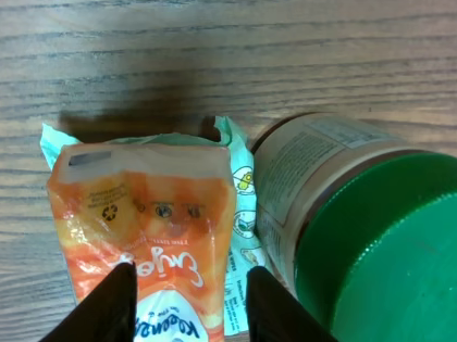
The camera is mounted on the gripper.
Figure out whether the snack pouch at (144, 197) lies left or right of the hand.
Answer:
With respect to the fingers, the snack pouch at (144, 197) is located on the left.
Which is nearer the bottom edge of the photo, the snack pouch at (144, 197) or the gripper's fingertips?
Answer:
The gripper's fingertips are nearer the bottom of the photo than the snack pouch at (144, 197).
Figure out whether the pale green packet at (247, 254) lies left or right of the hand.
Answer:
With respect to the fingers, the pale green packet at (247, 254) is located on the right.
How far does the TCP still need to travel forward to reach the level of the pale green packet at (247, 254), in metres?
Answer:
The gripper's remaining advance to be level with the pale green packet at (247, 254) is 0.040 m.
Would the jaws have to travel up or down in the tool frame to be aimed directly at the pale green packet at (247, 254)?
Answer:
To aim directly at the pale green packet at (247, 254), the end effector must shift, in its own frame, down.
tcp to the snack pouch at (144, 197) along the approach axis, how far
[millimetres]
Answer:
In the gripper's forward direction, the gap from the tips to the snack pouch at (144, 197) measures 16 mm.
